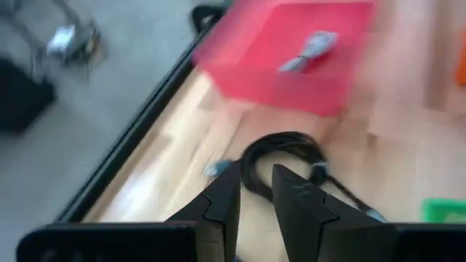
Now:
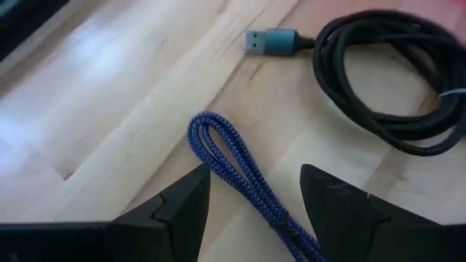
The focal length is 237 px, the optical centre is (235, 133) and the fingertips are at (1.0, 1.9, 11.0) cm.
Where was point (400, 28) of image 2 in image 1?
[281, 140]
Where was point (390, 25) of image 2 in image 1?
[274, 141]
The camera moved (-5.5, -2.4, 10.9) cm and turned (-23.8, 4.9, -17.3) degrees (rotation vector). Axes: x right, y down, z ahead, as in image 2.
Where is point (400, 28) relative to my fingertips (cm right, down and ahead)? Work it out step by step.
In image 1: (281, 140)
Lens distortion: small
Without the rotation = (281, 140) rotated by (23.8, -4.9, 17.3) degrees = (274, 50)
Shift in x = 274 - 400 = -126 px
Pixels from centre = 274 - 235 = 39 px
Depth = (focal length · move right - pixels from centre · move ahead) / shift = (237 · (-5.5) - 39 · 10.9) / (-126) = (-1303.5 - 425.1) / (-126) = -1728.6 / (-126) = 13.7 cm
Right of the camera ≈ 9.7 cm
Down from the camera ≈ -6.2 cm
Offset = (right, down, depth) - fingertips = (9.7, -6.2, 13.7) - (1.0, 1.9, 11.0) = (8.7, -8.1, 2.7) cm
Is that point where the fingertips would close? no
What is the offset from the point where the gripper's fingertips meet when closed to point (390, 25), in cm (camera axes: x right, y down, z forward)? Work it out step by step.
In image 1: (274, 141)
Lens distortion: small
Without the rotation = (274, 141) rotated by (23.8, -4.9, 17.3) degrees = (266, 49)
Shift in x = 266 - 390 = -124 px
Pixels from centre = 266 - 235 = 31 px
Depth = (focal length · move right - pixels from centre · move ahead) / shift = (237 · (-5.5) - 31 · 10.9) / (-124) = (-1303.5 - 337.9) / (-124) = -1641.4 / (-124) = 13.2 cm
Right of the camera ≈ 8.8 cm
Down from the camera ≈ -6.1 cm
Offset = (right, down, depth) - fingertips = (8.8, -6.1, 13.2) - (1.0, 1.9, 11.0) = (7.8, -8.0, 2.2) cm
Is that point where the fingertips would close? no
